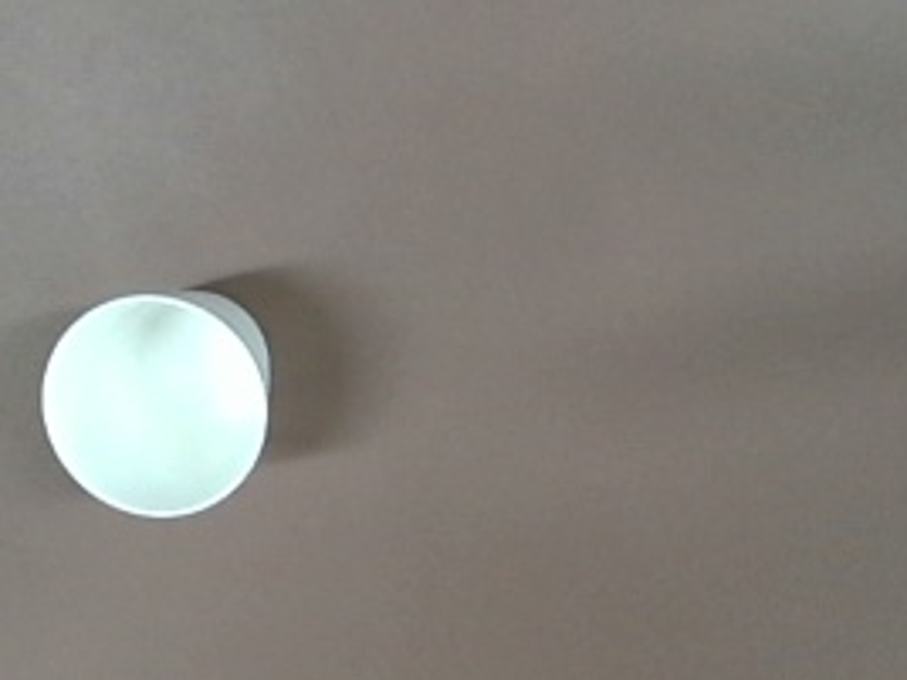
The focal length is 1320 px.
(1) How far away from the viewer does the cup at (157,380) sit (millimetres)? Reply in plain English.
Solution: Estimated at 444 mm.
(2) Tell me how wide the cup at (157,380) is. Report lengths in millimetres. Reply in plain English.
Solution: 76 mm, roughly.
